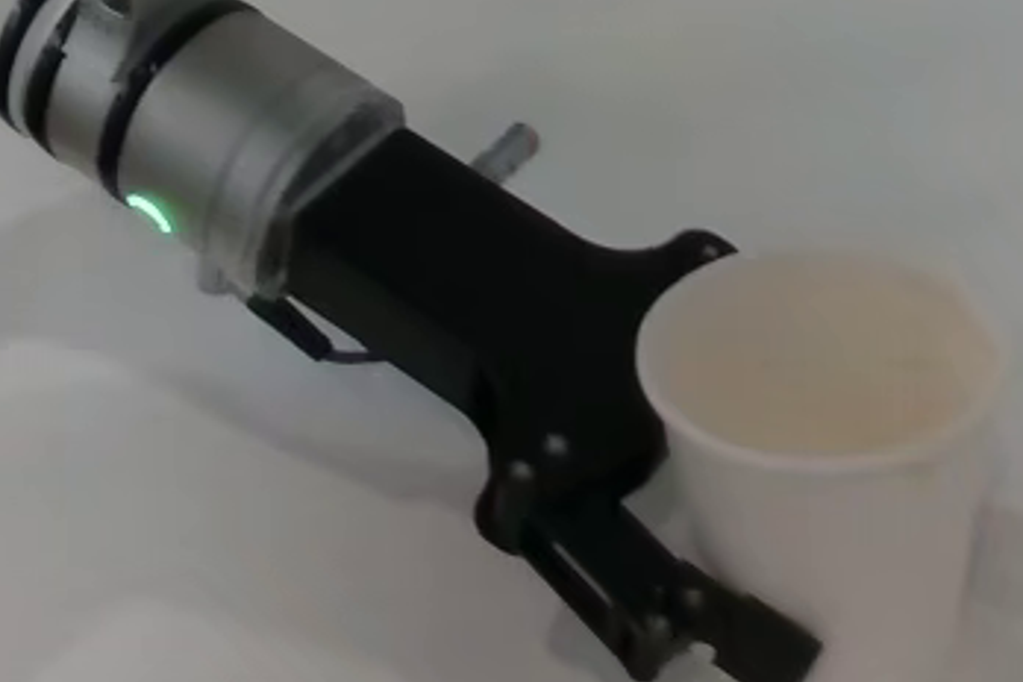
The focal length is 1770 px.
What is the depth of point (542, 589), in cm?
43.3
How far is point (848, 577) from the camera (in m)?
0.358
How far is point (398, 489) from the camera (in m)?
0.468
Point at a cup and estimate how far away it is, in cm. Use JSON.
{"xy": [824, 389], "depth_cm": 39.0}
